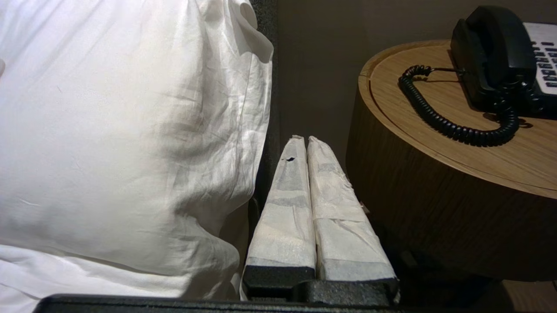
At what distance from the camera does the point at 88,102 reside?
25.5 centimetres

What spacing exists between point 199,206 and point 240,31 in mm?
233

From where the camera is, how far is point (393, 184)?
14.95 inches

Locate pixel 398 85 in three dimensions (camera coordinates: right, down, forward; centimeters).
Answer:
(17.9, -11.6, 43.6)

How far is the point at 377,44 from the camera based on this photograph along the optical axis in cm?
64.9

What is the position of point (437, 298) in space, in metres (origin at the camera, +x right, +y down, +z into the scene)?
(0.418, 0.370, 0.761)

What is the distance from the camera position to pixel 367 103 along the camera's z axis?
15.51 inches

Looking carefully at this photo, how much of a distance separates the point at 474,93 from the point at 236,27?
330mm

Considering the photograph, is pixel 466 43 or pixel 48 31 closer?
pixel 48 31

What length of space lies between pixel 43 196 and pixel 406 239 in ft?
1.376

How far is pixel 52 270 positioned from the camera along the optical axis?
0.226 meters

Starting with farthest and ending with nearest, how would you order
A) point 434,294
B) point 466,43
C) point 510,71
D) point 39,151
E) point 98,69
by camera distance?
point 434,294
point 466,43
point 510,71
point 98,69
point 39,151

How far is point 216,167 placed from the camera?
1.005ft

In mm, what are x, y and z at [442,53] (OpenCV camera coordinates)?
(289, -195, 511)

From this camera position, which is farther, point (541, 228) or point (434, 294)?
point (434, 294)

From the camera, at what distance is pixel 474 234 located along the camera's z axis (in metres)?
0.332

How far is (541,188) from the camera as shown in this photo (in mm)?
281

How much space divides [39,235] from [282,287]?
254 millimetres

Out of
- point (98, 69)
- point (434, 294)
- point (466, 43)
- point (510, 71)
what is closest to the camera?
point (98, 69)

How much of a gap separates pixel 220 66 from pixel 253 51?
0.049m

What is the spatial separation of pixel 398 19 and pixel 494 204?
18.69 inches

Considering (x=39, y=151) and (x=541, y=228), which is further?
(x=541, y=228)

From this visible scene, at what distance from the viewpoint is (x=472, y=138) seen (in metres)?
0.329
